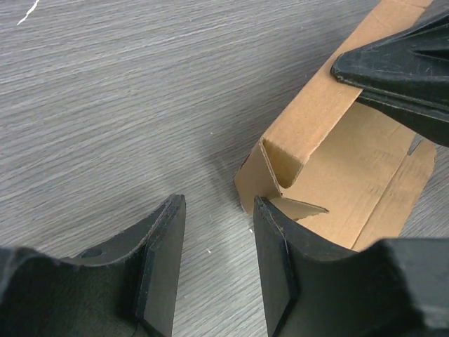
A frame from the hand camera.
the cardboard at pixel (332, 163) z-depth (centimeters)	23.3
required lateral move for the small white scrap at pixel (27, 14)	left
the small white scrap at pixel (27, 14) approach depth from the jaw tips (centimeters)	11.5
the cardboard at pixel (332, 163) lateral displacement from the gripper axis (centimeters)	9.5 right
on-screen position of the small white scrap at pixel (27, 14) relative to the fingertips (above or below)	above
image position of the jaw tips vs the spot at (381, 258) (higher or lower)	higher
